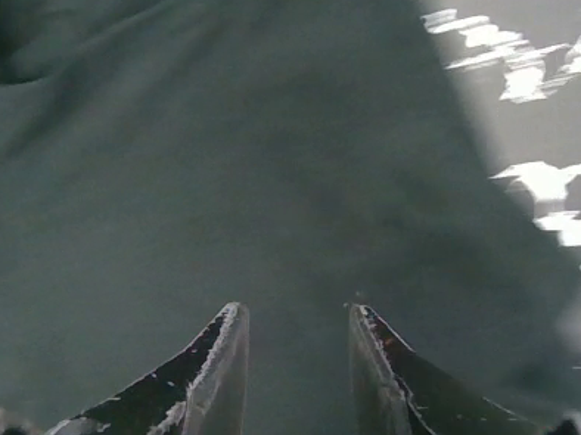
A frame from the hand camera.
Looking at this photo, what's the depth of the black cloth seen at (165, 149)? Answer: Approximately 19.7 centimetres.
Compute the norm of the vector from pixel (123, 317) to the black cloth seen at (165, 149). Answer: Approximately 6.1 centimetres.
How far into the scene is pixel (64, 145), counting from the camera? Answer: Approximately 19.0 centimetres.
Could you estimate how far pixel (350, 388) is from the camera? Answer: Approximately 22.8 centimetres.
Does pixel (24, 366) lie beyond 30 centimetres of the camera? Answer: Nope.
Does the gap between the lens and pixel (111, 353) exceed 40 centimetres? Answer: Nope.
